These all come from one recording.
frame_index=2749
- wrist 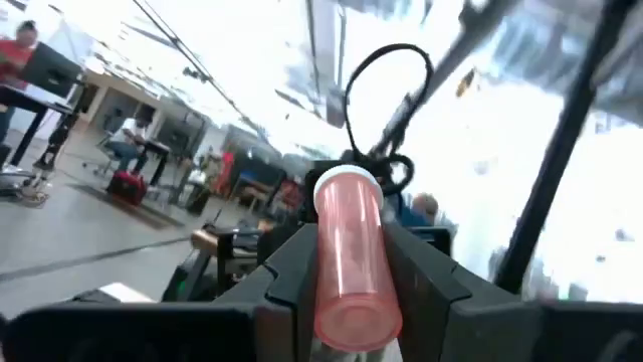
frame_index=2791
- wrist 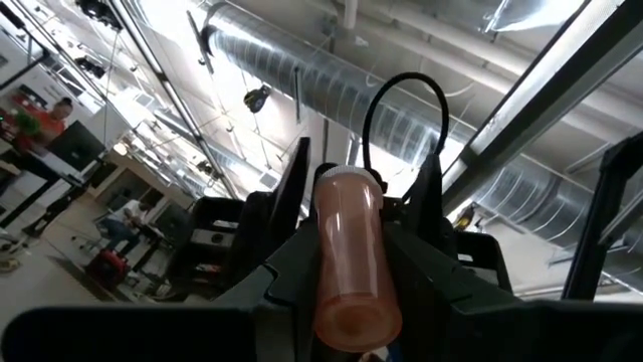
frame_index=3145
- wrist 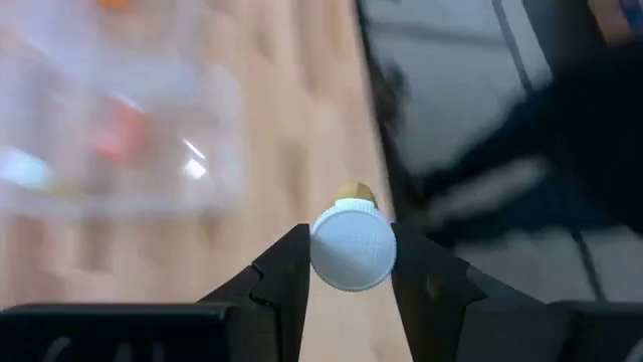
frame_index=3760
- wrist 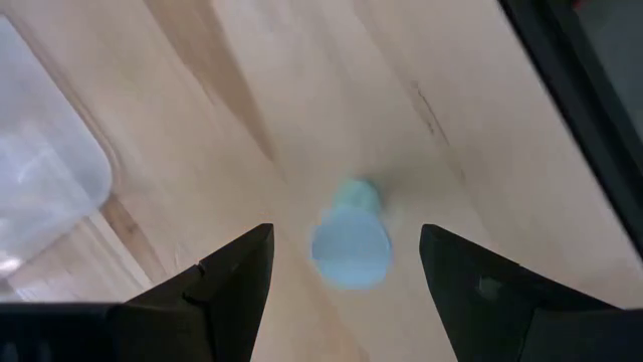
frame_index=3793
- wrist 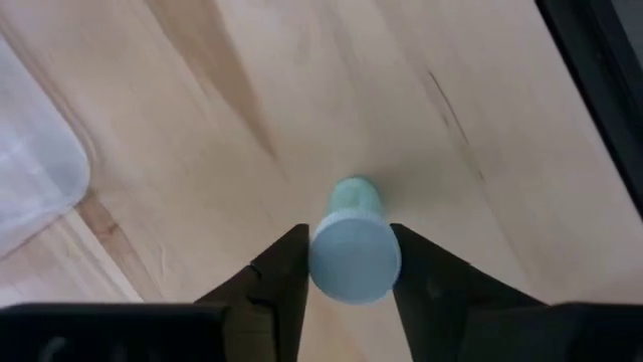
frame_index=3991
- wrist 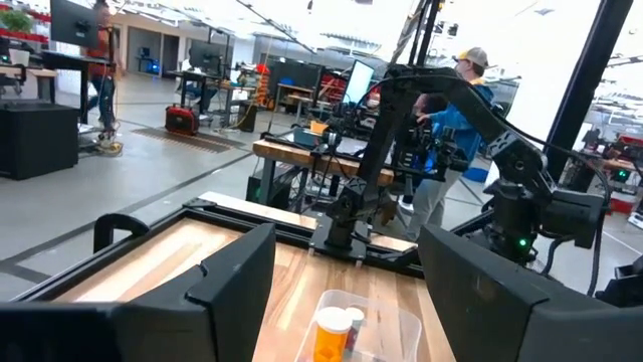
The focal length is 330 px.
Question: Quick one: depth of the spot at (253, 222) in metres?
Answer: Approximately 0.80 meters

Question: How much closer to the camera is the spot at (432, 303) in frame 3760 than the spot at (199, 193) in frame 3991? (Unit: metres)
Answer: 3.03 meters

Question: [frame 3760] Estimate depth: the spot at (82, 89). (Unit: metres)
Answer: Approximately 0.18 meters

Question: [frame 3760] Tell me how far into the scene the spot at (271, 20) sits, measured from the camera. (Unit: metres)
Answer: Approximately 0.17 meters

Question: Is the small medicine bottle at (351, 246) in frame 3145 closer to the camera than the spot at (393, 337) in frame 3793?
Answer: Yes

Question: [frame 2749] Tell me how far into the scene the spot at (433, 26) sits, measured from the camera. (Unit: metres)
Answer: Approximately 3.17 meters

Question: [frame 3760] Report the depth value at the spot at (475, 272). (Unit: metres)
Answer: Approximately 0.07 meters

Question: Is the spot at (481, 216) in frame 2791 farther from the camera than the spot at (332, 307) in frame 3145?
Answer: Yes

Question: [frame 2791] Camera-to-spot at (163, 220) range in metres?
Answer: Approximately 5.48 meters

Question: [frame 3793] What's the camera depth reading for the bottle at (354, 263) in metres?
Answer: Approximately 0.09 meters

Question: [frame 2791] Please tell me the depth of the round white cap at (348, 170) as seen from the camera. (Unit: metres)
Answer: Approximately 0.12 meters

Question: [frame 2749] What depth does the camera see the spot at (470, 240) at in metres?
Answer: Approximately 4.55 meters

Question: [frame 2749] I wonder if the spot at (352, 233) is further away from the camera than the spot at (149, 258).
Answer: No

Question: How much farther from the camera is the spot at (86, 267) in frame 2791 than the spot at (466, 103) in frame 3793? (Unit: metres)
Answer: 4.48 meters

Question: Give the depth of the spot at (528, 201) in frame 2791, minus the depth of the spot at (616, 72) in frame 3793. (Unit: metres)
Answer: 2.28 meters

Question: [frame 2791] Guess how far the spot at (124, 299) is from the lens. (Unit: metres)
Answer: Approximately 4.64 meters

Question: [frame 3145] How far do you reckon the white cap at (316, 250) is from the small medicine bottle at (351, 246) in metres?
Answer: Approximately 0.01 meters

